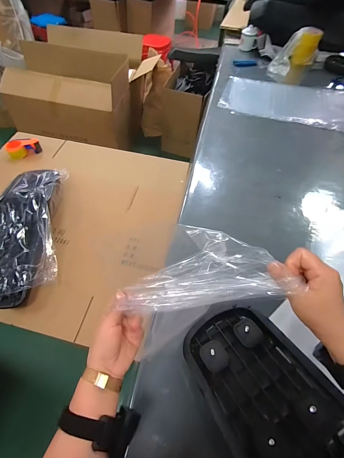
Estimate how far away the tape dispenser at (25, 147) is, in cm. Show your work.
Endpoints: (6, 151), (39, 141)
Real size ≈ 17.4 cm
Size in pixels = √((39 − 6)² + (151 − 141)²) = 34 px
Focal length ≈ 240 px
Depth = focal length × real size / size in pixels = 240 × 17.4 / 34 = 122.8 cm
